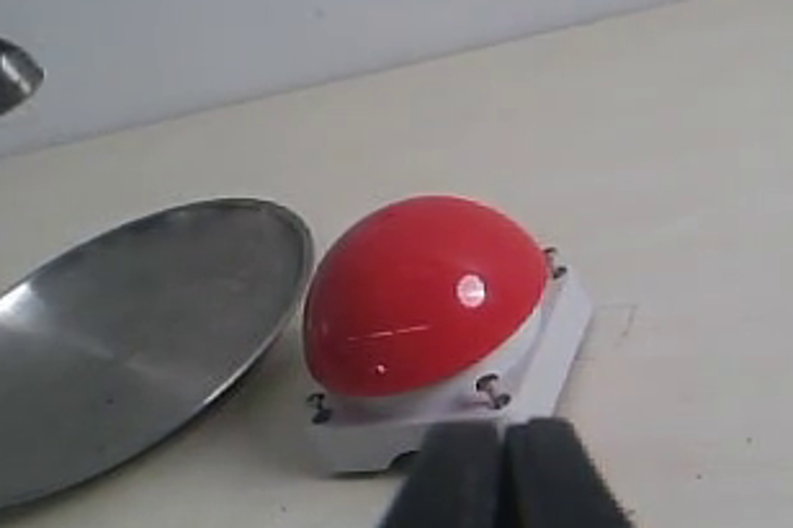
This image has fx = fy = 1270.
What gripper opening do I need for the red button at (436, 276)? Give it in cm.

8.8 cm

